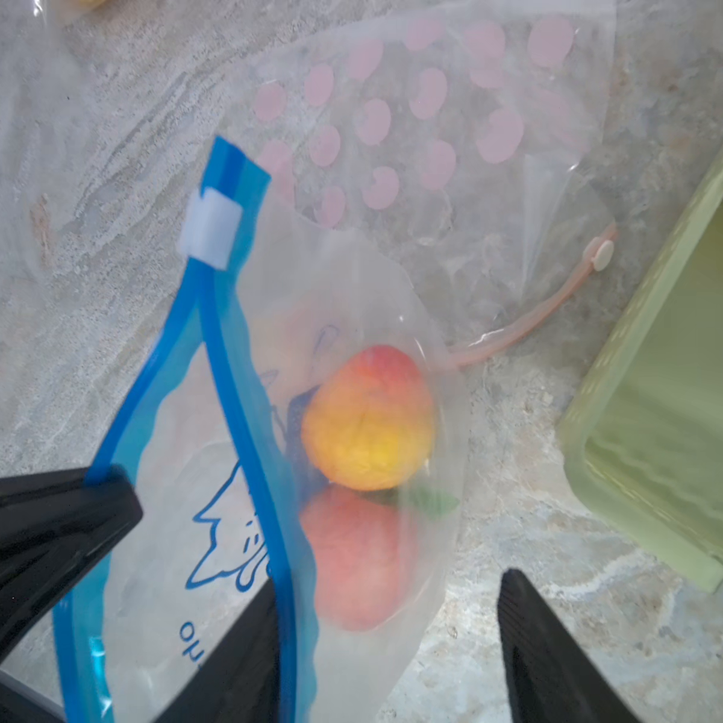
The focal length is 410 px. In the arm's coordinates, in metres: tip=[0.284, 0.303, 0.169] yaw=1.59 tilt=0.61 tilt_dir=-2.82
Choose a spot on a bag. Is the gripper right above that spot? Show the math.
Bag: pixel (288, 500)
Spot straight below the gripper: (455, 481)
Offset right in the image ≈ -0.025 m
Offset up in the image ≈ 0.021 m (measured in the arm's xy plane; from this camera angle, the point appears below the landing spot)
Image right, in the arm's axes = (cos(yaw), sin(yaw)) = (cos(1.59), sin(1.59)) = (-0.019, 1.000)
Image up, in the arm's axes = (-sin(yaw), cos(yaw)) = (-1.000, -0.019)
Move = offset right × image right + offset up × image up = -0.025 × (-0.019, 1.000) + 0.021 × (-1.000, -0.019) = (-0.021, -0.025) m
Target = tip + move = (0.284, 0.303) + (-0.021, -0.025) = (0.263, 0.278) m
Length of the move = √((-0.021)² + (-0.025)²) = 0.033 m
Lined up (within 0.02 m)? 0.033 ≥ 0.02, so no
